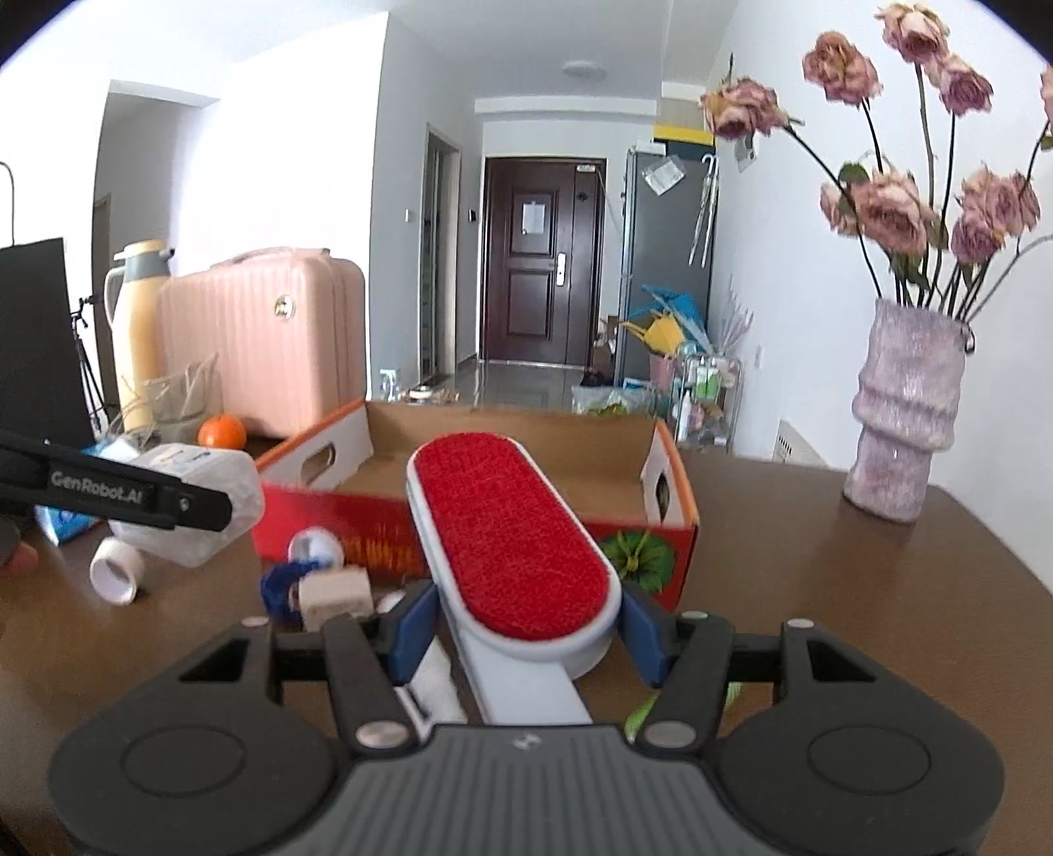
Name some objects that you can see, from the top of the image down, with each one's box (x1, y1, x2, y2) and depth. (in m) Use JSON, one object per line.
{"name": "dried pink rose", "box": [701, 78, 789, 140], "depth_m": 0.289}
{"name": "gray refrigerator", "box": [615, 151, 713, 385], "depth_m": 2.697}
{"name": "dried pink rose", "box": [852, 170, 936, 258], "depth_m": 0.259}
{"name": "dried pink rose", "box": [820, 182, 859, 237], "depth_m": 0.438}
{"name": "beige thermos jug", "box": [104, 240, 174, 431], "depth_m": 0.544}
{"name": "pink suitcase", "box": [158, 248, 367, 437], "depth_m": 0.519}
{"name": "pink ceramic vase", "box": [844, 300, 967, 523], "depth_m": 0.405}
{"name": "red cardboard box", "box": [253, 401, 698, 610], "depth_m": 0.526}
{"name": "orange fruit", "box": [197, 414, 247, 450], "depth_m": 0.514}

